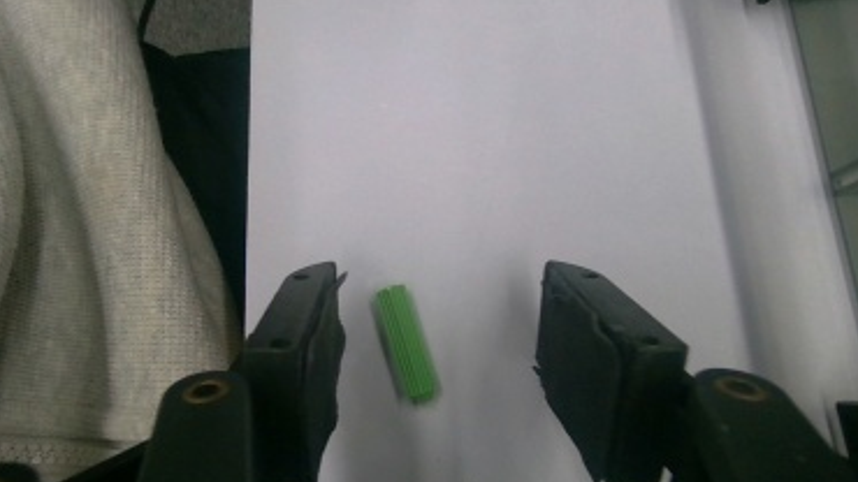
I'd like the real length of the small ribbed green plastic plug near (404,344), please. It's about 2.6 cm long.
